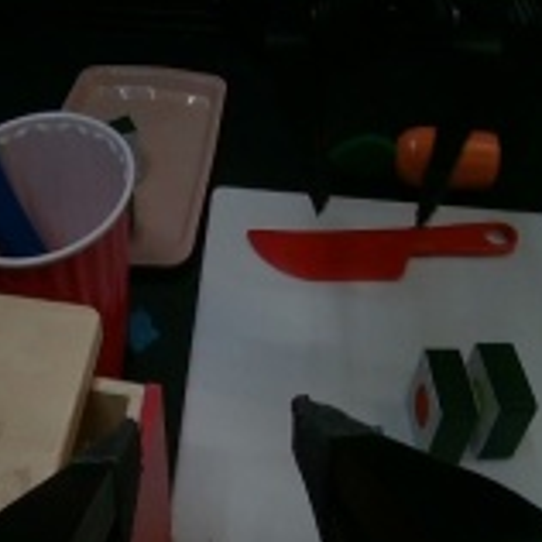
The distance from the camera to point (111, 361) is 28 centimetres.
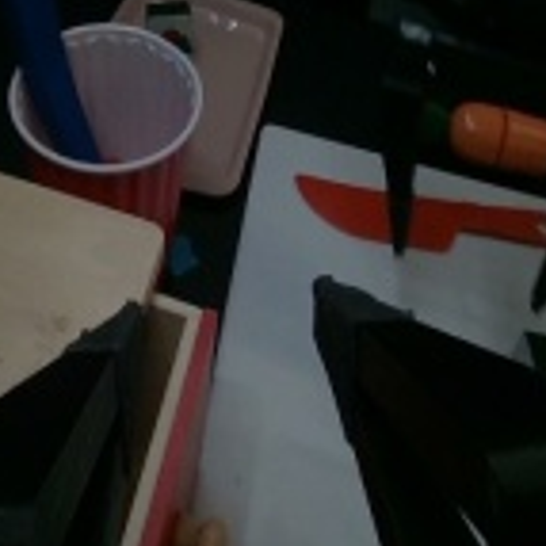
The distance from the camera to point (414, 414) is 10 centimetres.
